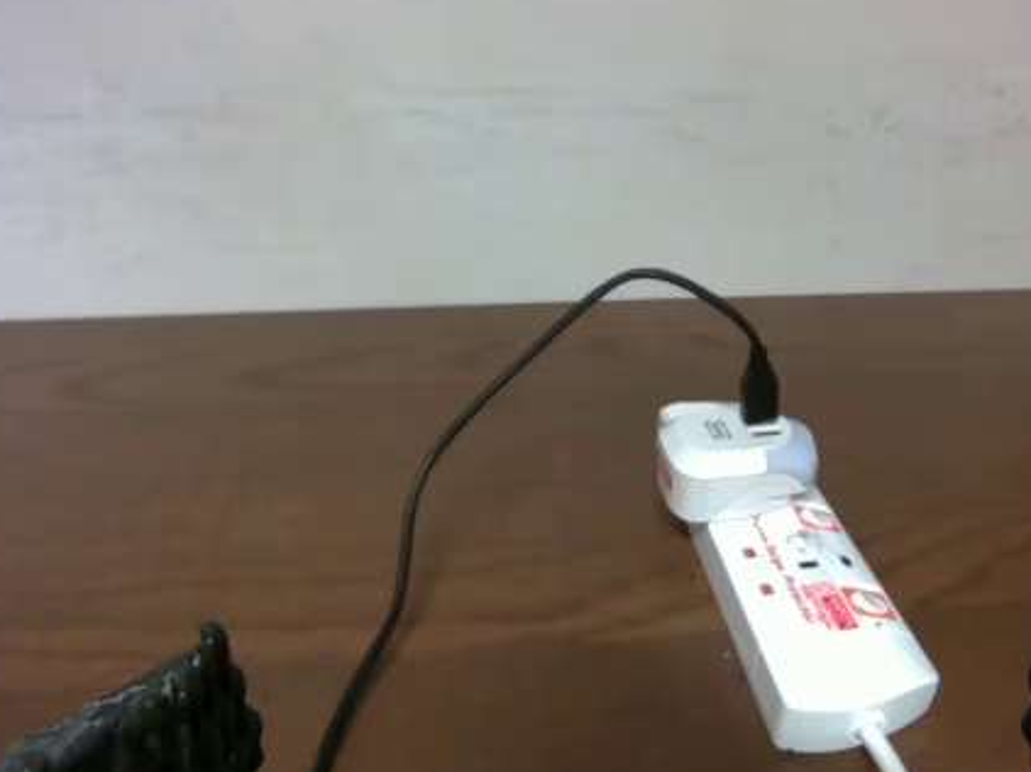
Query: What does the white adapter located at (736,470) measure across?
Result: About 4.7 cm.
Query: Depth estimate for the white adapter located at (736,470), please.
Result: About 34.1 cm.
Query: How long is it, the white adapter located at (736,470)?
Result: About 6.9 cm.
